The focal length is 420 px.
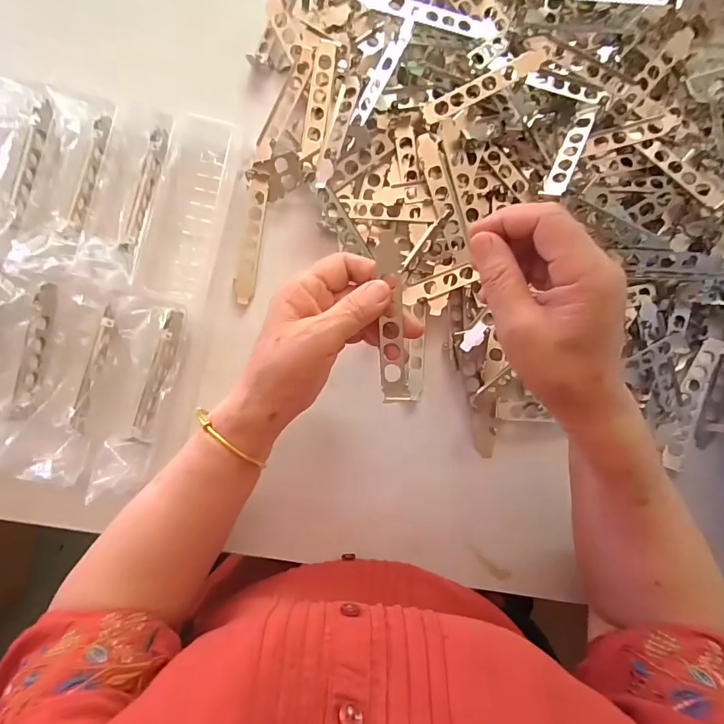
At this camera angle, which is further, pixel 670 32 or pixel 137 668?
pixel 670 32

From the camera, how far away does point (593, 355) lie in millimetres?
243

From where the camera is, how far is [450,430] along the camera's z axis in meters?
0.41

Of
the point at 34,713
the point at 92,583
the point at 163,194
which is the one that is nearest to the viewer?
the point at 34,713

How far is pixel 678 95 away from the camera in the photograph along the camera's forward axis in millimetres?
437

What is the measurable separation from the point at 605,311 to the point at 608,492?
0.13 metres

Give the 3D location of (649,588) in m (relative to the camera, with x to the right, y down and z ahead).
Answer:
(0.202, 0.159, 0.296)

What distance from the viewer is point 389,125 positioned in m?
0.40

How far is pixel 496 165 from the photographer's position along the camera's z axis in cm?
39.6

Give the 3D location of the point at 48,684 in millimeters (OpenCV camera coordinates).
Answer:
(-183, 187, 237)

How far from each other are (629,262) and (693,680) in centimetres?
33.3

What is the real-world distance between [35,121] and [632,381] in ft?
1.98

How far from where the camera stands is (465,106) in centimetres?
38.8

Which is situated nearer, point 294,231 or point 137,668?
point 137,668

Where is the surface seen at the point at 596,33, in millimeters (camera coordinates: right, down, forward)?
(231, -322, 428)

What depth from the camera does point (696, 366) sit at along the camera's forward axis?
424 millimetres

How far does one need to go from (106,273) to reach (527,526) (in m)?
0.43

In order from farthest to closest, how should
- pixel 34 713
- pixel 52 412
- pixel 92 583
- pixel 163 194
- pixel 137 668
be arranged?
pixel 163 194
pixel 52 412
pixel 92 583
pixel 137 668
pixel 34 713

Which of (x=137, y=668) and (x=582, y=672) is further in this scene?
(x=582, y=672)

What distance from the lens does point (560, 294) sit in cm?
24.5

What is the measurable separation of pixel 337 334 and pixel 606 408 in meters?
0.17

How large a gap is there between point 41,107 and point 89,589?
41.1 cm

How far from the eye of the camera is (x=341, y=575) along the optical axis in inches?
13.84
